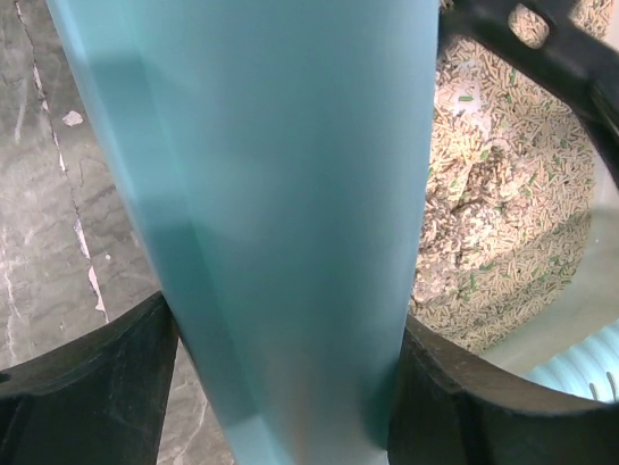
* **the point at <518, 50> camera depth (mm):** 165
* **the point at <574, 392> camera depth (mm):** 231
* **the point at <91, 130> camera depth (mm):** 182
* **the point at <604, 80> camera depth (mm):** 159
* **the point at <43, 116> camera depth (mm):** 174
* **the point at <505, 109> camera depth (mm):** 267
